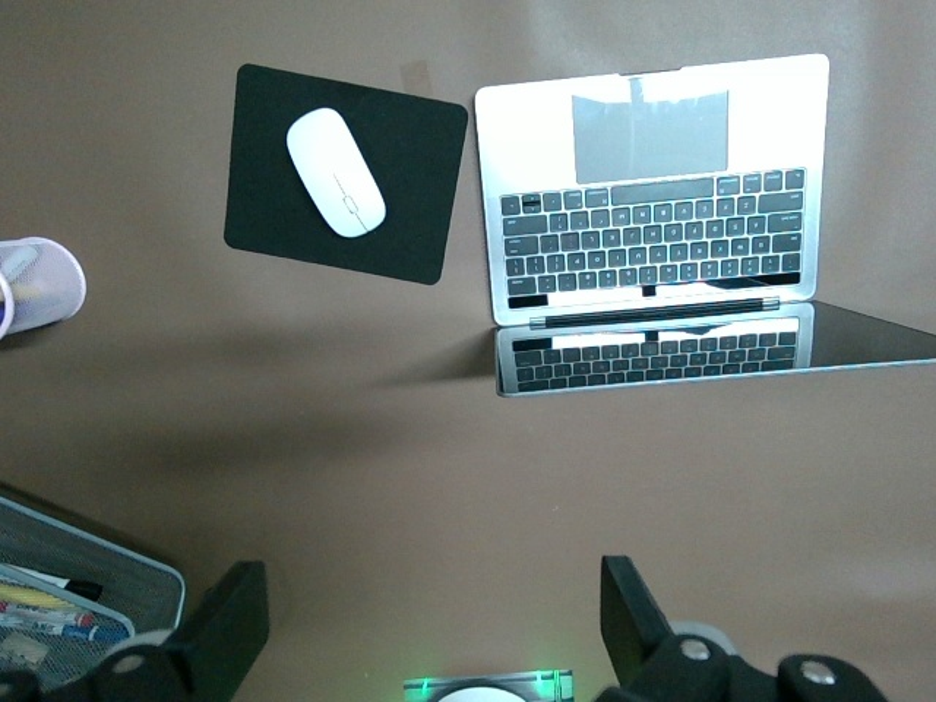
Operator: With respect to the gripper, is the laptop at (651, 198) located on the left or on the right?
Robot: right
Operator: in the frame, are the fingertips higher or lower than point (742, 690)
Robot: higher
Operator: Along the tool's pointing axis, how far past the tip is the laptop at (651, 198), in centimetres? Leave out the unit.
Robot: 36.0
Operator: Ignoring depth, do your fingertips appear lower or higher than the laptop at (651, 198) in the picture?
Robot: lower
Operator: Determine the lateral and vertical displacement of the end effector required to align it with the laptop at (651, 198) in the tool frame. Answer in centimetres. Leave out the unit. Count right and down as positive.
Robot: 17.0, -17.4
